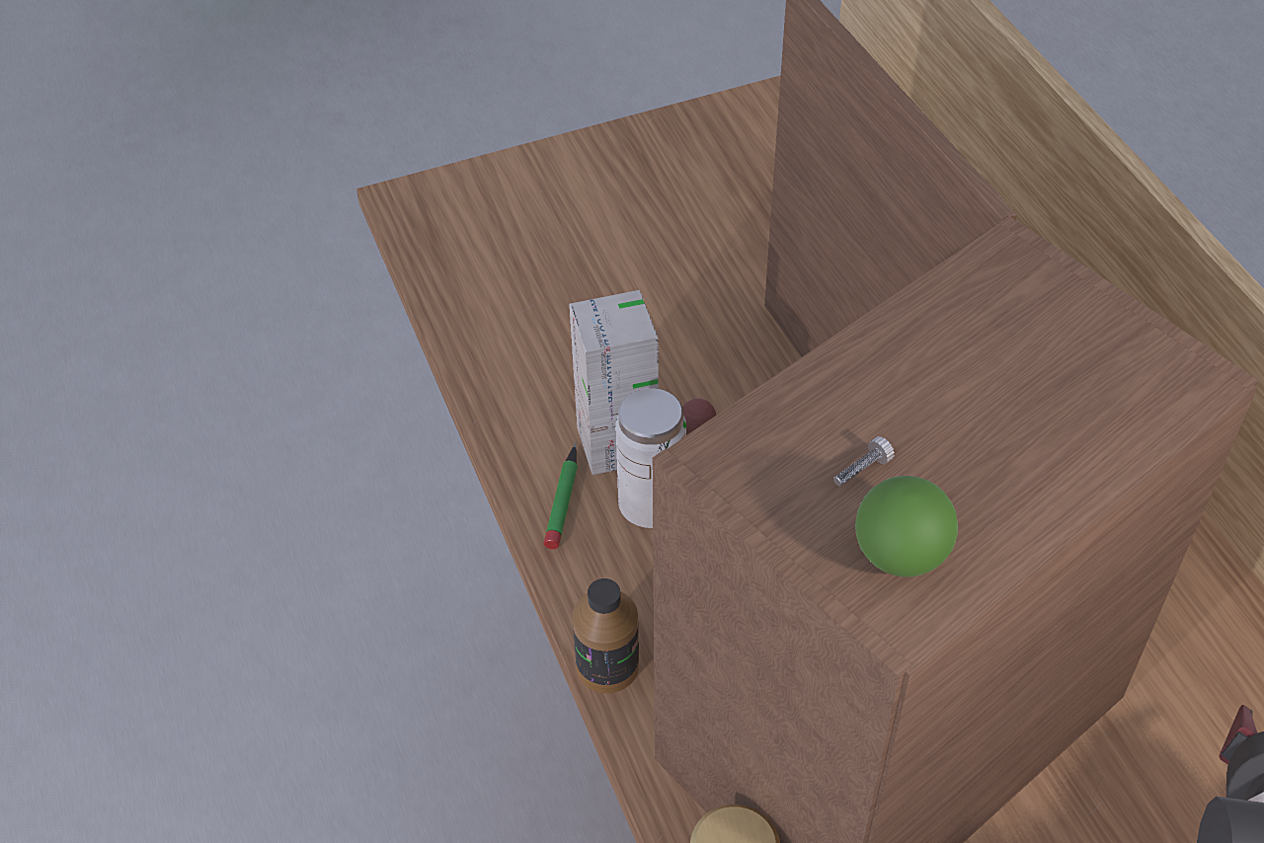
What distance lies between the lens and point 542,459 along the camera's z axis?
1.690 m

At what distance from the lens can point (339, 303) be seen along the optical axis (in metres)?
2.900

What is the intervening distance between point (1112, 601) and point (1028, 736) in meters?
0.155

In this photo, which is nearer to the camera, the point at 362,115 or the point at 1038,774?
the point at 1038,774

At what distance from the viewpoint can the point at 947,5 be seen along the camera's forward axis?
182.1 centimetres

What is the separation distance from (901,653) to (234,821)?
58.47 inches

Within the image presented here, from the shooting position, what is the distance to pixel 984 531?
1.073 meters

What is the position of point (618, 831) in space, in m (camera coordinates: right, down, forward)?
(-0.019, 0.578, 2.211)

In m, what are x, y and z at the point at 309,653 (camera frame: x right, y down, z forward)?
(-0.495, 0.357, 2.409)

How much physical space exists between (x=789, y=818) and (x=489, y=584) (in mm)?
1269

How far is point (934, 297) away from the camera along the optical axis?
121.9 cm

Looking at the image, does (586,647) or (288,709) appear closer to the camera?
(586,647)

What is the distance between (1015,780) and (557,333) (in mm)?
732

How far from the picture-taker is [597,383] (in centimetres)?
156.7

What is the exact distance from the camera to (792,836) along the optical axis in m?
1.286

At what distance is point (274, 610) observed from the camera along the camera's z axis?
8.077ft

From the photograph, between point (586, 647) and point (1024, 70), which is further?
point (1024, 70)
